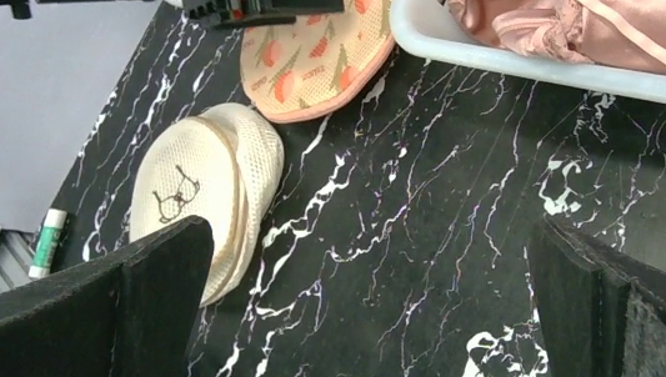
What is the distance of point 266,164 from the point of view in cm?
48.6

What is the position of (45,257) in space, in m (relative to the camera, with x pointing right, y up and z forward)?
(-0.331, -0.080, 0.676)

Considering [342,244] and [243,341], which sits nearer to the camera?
[342,244]

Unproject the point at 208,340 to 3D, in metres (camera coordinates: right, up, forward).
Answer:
(-0.111, -0.136, 0.511)

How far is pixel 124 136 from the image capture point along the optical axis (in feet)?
2.216

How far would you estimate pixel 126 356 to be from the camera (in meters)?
0.106

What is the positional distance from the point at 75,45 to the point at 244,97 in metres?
0.281

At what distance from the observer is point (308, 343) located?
0.448 metres

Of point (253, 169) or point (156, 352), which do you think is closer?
point (156, 352)

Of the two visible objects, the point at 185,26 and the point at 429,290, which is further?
the point at 185,26

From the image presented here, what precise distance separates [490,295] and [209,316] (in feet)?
0.884

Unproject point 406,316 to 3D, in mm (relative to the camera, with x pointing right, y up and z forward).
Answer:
(56, -95, 403)

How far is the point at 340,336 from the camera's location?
0.432 meters

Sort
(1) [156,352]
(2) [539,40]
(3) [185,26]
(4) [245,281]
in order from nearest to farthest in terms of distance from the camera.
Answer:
(1) [156,352], (2) [539,40], (4) [245,281], (3) [185,26]

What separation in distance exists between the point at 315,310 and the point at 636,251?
249 mm

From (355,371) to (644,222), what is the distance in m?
0.233

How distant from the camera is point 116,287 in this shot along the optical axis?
0.101 metres

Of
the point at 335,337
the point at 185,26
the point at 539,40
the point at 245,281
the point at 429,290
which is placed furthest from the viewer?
the point at 185,26

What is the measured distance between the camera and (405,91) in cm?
45.7

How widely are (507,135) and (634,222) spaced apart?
4.29 inches

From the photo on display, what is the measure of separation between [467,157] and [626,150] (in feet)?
0.373

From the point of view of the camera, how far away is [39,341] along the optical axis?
0.081 m

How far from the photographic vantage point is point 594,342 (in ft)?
0.329
